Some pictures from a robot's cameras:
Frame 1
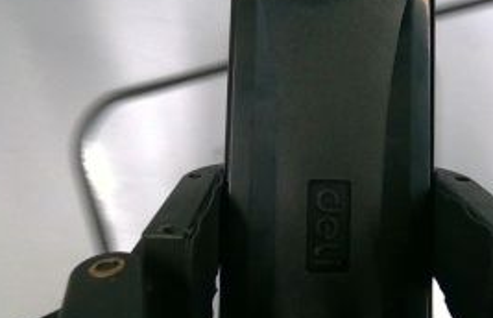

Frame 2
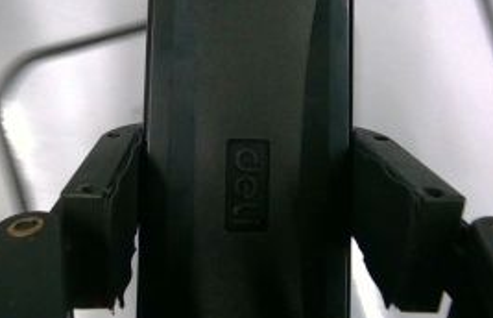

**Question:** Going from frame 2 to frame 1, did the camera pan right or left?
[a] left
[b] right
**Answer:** a

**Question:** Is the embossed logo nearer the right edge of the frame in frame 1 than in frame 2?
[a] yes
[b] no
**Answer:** a

